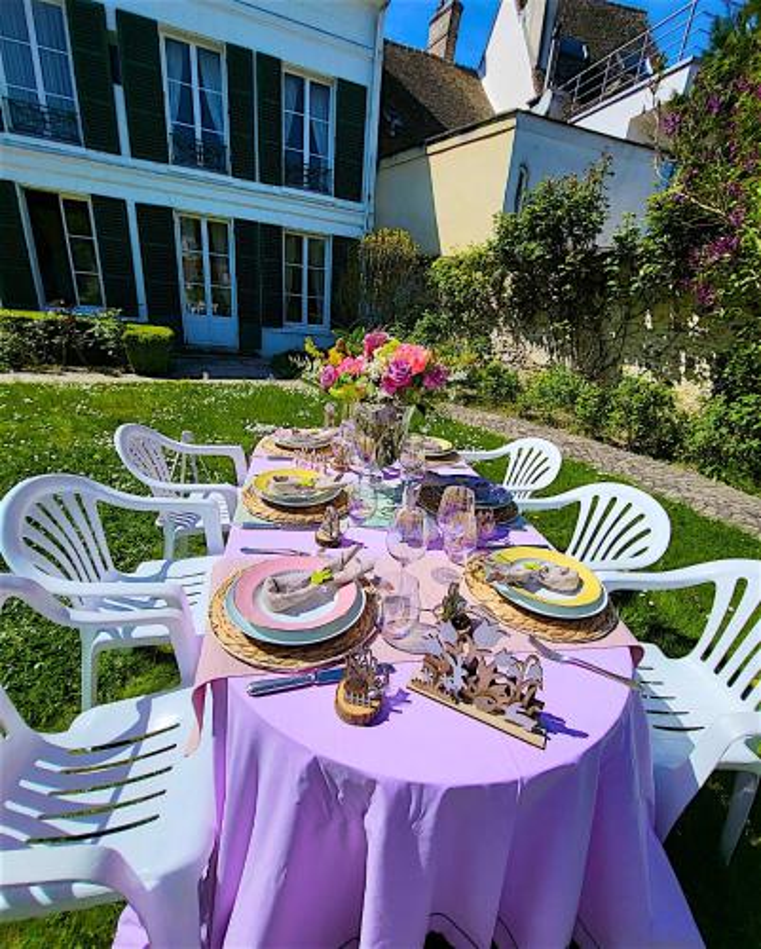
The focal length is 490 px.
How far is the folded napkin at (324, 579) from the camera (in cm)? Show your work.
Opposite edges: (262, 603), (372, 562)
Physical size: about 35.2 cm
Size in pixels = sqrt((372 - 262)^2 + (603 - 562)^2) = 117 px
Distance from the camera = focal length * physical size / size in pixels = 490 * 35.2 / 117 = 147.4 cm
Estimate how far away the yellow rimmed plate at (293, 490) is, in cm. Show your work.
Opposite edges: (252, 484), (345, 488)
Physical size: about 40.6 cm
Size in pixels = sqrt((345 - 252)^2 + (488 - 484)^2) = 93 px
Distance from the camera = focal length * physical size / size in pixels = 490 * 40.6 / 93 = 213.9 cm
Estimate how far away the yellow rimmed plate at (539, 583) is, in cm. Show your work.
Opposite edges: (487, 560), (607, 606)
Physical size: about 39.3 cm
Size in pixels = sqrt((607 - 487)^2 + (606 - 560)^2) = 129 px
Distance from the camera = focal length * physical size / size in pixels = 490 * 39.3 / 129 = 149.3 cm
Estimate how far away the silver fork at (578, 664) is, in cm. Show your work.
Opposite edges: (530, 643), (640, 689)
Physical size: about 31.6 cm
Size in pixels = sqrt((640 - 530)^2 + (689 - 643)^2) = 119 px
Distance from the camera = focal length * physical size / size in pixels = 490 * 31.6 / 119 = 130.1 cm
